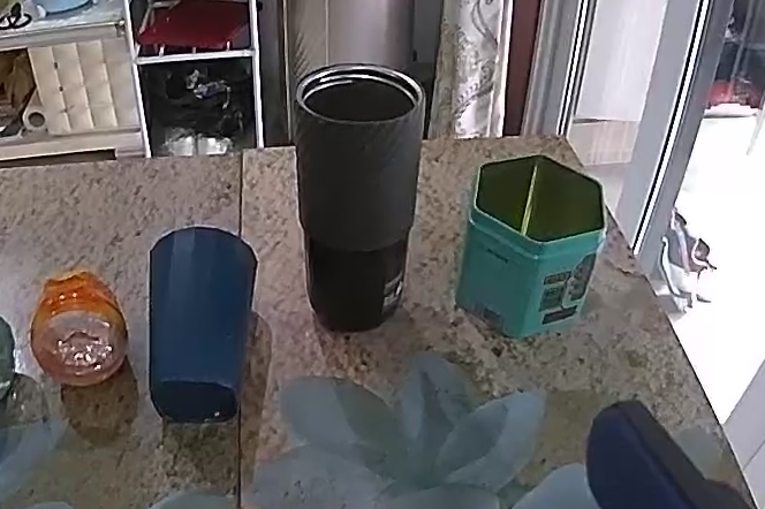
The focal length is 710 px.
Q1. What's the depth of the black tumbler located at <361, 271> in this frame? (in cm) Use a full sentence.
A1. The z-distance from the camera to the black tumbler located at <361, 271> is 44.3 cm.

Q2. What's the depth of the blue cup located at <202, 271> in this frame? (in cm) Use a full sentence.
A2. The z-distance from the camera to the blue cup located at <202, 271> is 44.6 cm.

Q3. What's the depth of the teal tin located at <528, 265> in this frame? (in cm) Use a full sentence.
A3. The z-distance from the camera to the teal tin located at <528, 265> is 43.6 cm.

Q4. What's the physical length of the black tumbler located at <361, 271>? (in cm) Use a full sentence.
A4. End to end, the black tumbler located at <361, 271> spans about 17.9 cm.

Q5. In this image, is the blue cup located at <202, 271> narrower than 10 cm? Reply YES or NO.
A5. YES

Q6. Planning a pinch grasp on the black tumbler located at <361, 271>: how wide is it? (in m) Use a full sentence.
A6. The black tumbler located at <361, 271> measures 0.069 m across.

